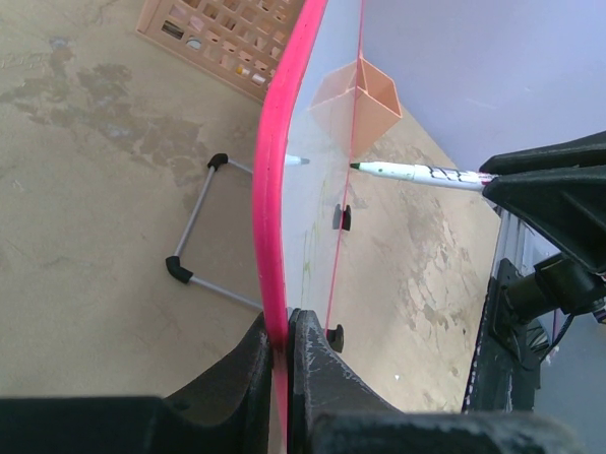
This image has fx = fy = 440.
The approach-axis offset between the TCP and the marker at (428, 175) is 106 mm.
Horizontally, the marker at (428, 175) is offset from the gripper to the right.
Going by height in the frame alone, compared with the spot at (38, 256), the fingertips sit lower.
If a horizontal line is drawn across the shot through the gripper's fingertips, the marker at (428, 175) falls above it.
